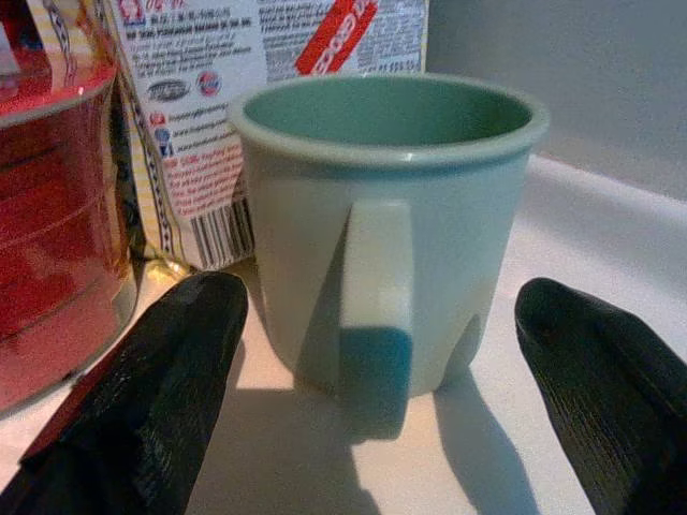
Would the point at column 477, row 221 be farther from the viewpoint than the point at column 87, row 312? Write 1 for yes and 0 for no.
0

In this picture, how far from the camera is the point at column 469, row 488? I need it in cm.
roughly 11.3 centimeters

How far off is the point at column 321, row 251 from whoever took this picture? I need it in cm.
roughly 10.7 centimeters

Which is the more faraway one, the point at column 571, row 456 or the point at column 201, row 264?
the point at column 201, row 264

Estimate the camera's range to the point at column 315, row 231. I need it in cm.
roughly 10.4 centimeters

